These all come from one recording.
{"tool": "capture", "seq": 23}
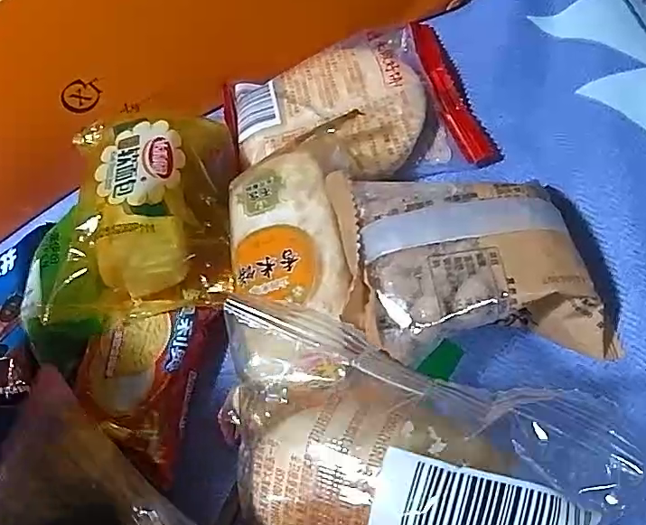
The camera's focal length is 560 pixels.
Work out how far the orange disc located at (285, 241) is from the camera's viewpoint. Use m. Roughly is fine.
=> 0.17 m.
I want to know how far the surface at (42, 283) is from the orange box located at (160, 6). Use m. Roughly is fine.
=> 0.12 m.
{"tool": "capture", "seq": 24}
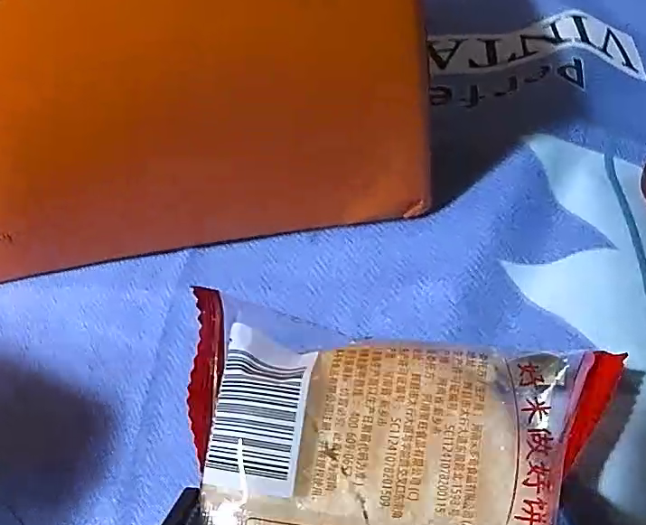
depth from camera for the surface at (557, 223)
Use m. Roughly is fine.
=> 0.18 m.
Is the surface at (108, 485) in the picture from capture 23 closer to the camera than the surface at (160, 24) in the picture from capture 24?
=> No.
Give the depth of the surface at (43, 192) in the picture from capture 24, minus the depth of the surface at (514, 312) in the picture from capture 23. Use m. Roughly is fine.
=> 0.03 m.
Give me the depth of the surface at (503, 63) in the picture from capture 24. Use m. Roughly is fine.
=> 0.24 m.
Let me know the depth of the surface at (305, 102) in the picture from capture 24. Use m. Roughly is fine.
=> 0.15 m.
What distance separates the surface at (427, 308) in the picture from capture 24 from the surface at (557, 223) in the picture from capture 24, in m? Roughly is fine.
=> 0.06 m.
